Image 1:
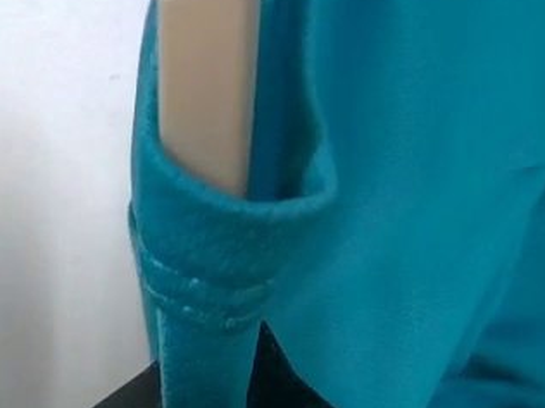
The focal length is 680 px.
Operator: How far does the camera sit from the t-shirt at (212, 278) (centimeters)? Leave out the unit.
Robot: 7.2
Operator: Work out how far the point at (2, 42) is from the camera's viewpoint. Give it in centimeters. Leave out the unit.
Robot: 30.0
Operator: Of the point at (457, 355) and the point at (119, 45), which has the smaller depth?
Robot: point at (457, 355)
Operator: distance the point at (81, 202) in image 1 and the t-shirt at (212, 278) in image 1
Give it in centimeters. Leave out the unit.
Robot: 23.6
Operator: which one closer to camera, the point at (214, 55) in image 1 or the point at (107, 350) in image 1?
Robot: point at (214, 55) in image 1
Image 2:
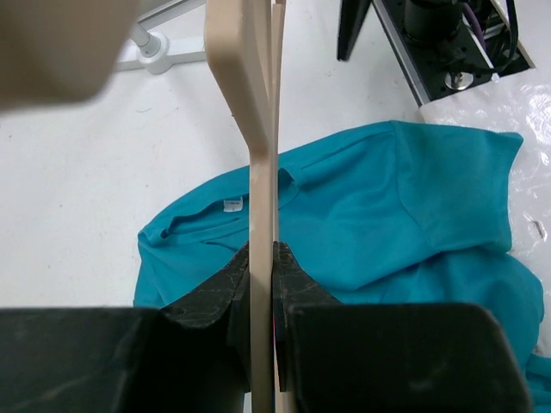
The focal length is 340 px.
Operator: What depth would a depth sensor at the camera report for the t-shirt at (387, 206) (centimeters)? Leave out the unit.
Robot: 35.7
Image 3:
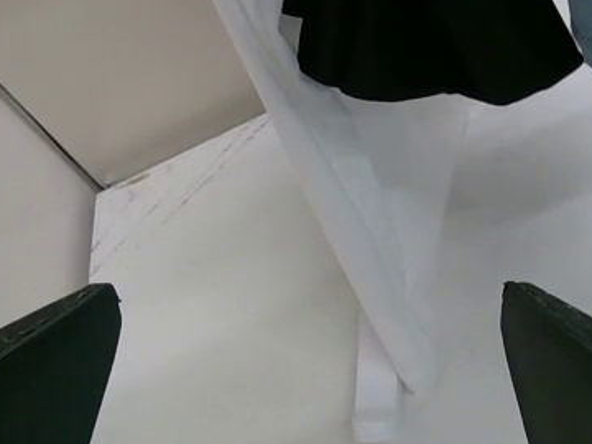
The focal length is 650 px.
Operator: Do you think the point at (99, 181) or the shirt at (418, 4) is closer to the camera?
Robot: shirt at (418, 4)
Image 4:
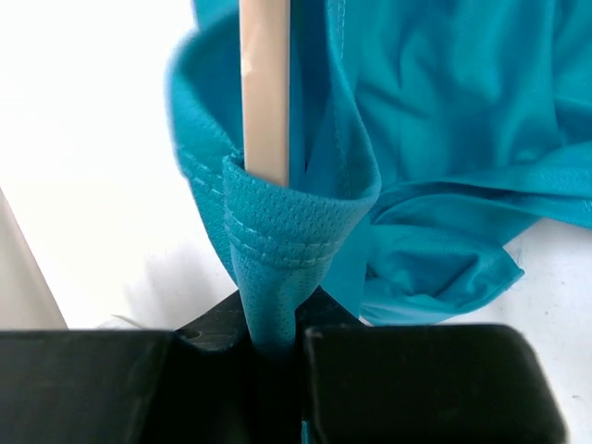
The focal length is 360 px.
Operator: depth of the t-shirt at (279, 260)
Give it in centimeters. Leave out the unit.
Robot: 7.2
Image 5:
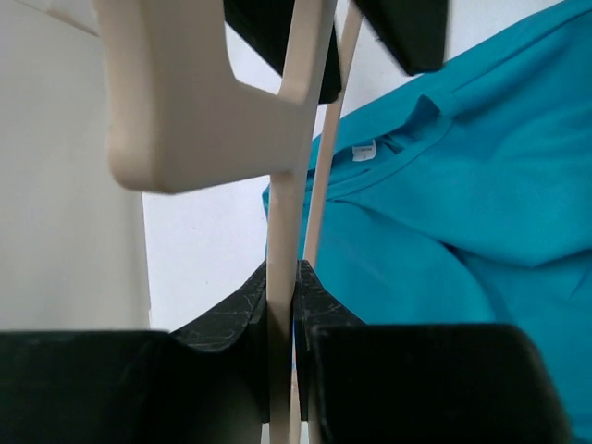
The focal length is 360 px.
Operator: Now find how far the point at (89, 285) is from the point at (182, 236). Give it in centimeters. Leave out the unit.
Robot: 17.9
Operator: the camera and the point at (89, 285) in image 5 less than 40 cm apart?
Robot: No.
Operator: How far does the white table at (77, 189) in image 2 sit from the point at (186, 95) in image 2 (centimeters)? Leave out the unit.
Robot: 22.0
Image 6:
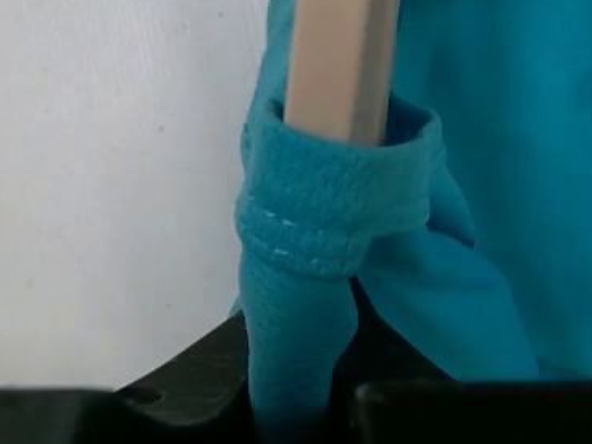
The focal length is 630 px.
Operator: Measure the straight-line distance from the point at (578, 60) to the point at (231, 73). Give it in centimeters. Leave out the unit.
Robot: 13.7
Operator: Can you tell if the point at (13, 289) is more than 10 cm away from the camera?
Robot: Yes.
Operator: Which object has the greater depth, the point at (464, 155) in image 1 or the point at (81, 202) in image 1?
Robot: point at (81, 202) in image 1
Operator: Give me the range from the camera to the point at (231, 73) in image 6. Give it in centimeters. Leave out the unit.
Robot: 26.7
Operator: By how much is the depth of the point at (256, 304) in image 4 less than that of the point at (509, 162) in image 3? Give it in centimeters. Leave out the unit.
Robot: 45.6
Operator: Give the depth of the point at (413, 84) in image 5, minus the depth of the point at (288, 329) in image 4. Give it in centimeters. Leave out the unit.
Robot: 25.0
